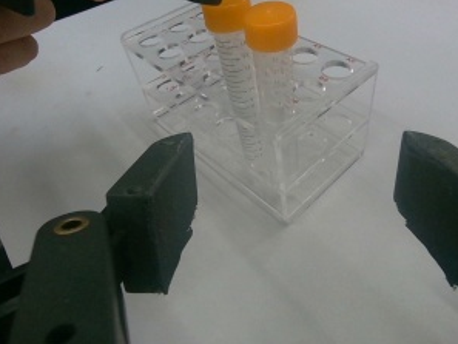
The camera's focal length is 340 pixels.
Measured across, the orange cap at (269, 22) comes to 19 mm.
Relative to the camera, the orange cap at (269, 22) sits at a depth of 124 mm.
